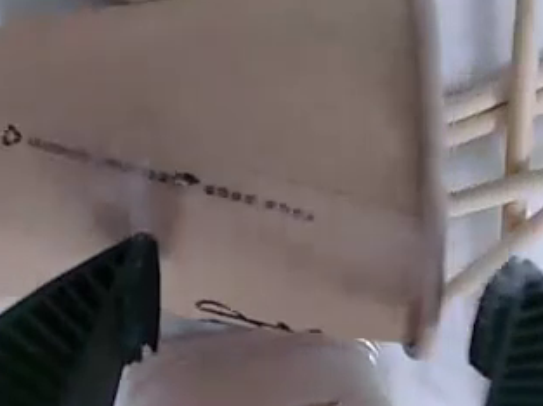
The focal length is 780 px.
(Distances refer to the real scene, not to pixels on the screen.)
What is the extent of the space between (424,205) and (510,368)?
29 mm

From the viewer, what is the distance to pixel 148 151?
13.1cm

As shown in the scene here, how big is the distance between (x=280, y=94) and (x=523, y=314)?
4.7cm

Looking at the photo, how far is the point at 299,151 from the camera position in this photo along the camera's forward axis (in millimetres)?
124

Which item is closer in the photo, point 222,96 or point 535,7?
point 222,96

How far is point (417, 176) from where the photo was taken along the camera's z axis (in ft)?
0.396

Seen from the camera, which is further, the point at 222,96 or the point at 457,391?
the point at 457,391

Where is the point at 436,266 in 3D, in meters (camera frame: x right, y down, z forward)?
(0.025, 0.010, 0.127)

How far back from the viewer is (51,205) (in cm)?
14.0

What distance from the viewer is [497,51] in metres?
0.186

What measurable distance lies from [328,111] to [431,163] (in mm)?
17

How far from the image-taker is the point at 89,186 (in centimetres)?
13.7

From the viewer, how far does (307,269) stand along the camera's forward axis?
0.431ft

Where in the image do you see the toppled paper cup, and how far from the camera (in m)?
[176,157], 0.130 m

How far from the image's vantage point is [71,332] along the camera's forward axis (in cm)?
10.6

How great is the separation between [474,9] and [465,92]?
20mm

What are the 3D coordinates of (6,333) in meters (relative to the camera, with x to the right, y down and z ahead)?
(-0.035, 0.017, 0.102)
